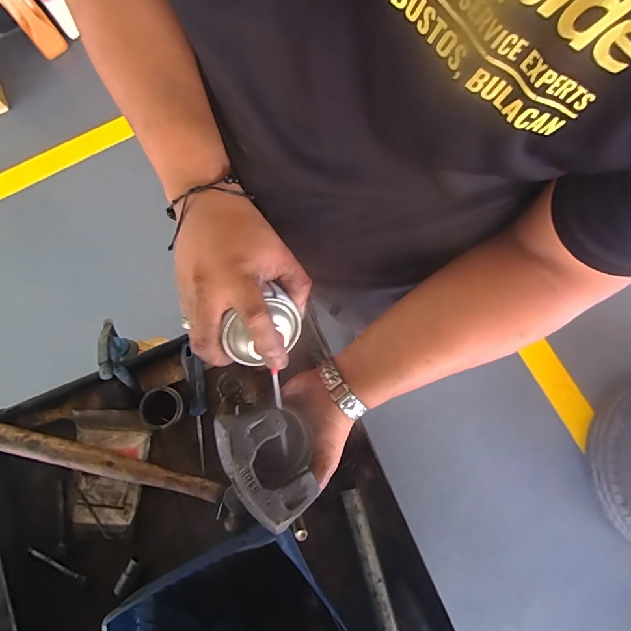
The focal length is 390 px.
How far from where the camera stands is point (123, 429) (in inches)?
20.05

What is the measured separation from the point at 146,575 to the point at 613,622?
1400 millimetres

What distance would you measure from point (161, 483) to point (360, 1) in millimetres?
501

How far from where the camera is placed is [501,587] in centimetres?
121.6

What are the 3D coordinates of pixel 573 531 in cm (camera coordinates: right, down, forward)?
(79.5, 66.4, 119.6)

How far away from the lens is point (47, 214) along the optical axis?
151.4 cm

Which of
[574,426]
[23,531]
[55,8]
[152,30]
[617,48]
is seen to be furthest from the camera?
[55,8]

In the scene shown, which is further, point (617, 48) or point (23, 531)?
point (23, 531)

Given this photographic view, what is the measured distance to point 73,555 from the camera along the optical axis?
1.549 ft

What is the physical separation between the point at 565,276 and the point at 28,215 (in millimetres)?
1799

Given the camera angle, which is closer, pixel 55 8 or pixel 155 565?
pixel 155 565

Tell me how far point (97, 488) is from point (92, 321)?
1293 mm

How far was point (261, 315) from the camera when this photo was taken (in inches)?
10.44

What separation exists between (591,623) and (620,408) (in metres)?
0.65

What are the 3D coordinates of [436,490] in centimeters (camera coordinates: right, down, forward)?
(41.0, 59.6, 132.0)

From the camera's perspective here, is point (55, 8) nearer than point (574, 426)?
No

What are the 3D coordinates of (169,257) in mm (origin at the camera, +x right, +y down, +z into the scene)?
(-644, -257, 1711)

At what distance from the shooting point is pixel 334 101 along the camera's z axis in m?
0.22

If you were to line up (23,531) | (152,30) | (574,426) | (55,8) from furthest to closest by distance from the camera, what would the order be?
(55,8), (574,426), (23,531), (152,30)

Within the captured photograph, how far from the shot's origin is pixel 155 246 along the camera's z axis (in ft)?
5.44

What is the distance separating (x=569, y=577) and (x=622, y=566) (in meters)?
0.15

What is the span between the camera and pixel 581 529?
1.19 m

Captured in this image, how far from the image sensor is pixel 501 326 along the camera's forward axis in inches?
12.69
